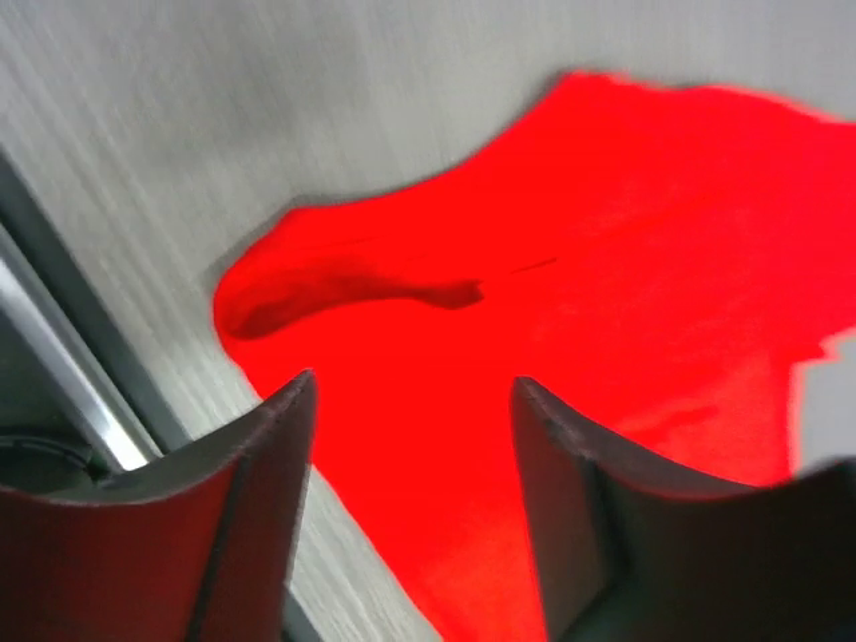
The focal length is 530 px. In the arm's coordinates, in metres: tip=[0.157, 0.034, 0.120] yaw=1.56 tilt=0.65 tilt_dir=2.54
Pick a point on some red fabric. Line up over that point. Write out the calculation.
Red fabric: at (639, 253)
Going straight down, the gripper lands at: (325, 285)
Gap right in the picture: about 0.187 m
Gap up in the picture: about 0.002 m
Picture right, in the arm's axes = (cos(yaw), sin(yaw)) = (cos(1.56), sin(1.56)) = (0.011, 1.000)
Picture up, in the arm's axes = (-sin(yaw), cos(yaw)) = (-1.000, 0.011)
Move = gap right * picture right + gap up * picture up = 0.187 * (0.011, 1.000) + 0.002 * (-1.000, 0.011) = (0.000, 0.187) m
Target = tip + move = (0.157, 0.034) + (0.000, 0.187) = (0.157, 0.221) m
Distance to move = sqrt(0.000^2 + 0.187^2) = 0.187 m
Lined up already (within 0.02 m)? 0.187 >= 0.02, so no
